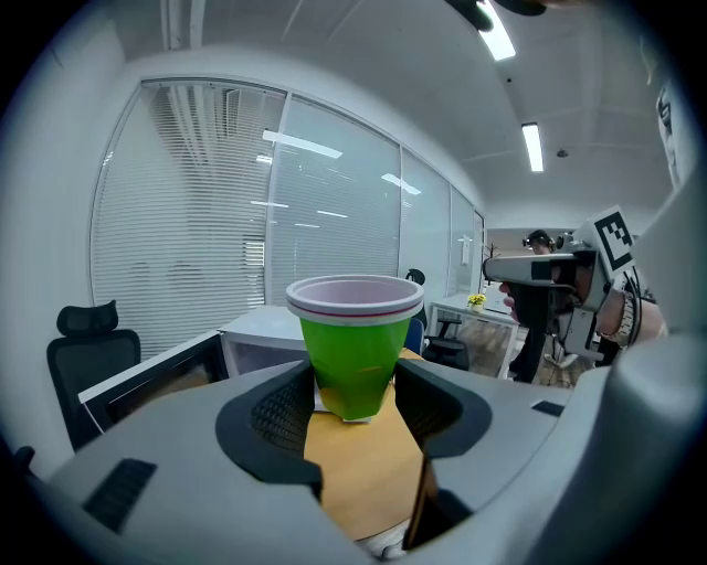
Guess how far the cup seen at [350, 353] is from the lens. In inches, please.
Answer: 2.8 inches
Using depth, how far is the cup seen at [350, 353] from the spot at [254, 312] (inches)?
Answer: 23.4 inches
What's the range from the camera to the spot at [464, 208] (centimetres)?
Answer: 236.6 centimetres
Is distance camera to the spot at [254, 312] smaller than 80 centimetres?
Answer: yes
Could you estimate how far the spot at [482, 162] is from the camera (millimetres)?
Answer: 2246 millimetres
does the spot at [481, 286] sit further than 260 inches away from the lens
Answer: no
